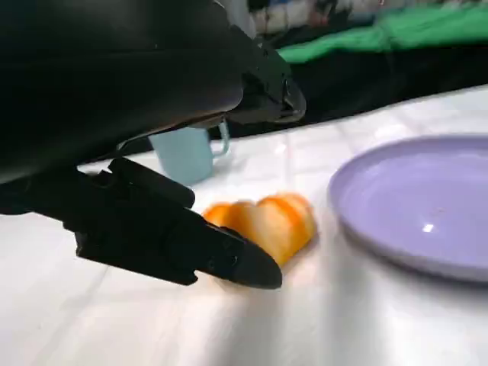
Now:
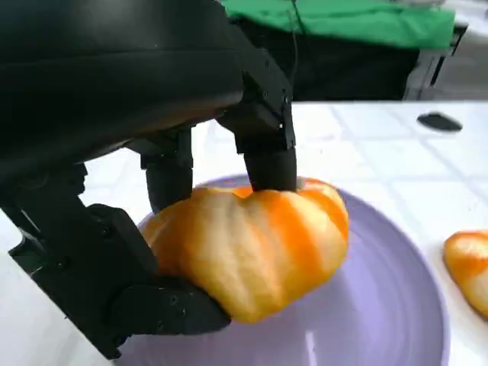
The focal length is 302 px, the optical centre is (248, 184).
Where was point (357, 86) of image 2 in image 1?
[460, 85]
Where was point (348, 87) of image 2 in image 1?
[450, 87]
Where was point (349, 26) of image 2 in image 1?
[440, 32]
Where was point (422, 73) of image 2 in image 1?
out of view
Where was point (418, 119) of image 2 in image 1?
out of view
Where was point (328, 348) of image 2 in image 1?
out of view
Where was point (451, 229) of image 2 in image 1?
out of view
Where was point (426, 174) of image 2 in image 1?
out of view
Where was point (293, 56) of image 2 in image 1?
[388, 72]
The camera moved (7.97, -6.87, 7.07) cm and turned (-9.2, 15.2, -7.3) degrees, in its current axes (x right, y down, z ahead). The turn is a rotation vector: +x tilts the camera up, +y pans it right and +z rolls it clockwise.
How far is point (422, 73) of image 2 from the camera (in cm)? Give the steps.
Same point in image 1: out of view, so can't triangulate
Depth by eye ≈ 66.9 cm
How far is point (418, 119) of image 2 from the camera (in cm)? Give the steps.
Same point in image 1: out of view, so can't triangulate
Depth by eye ≈ 44.2 cm
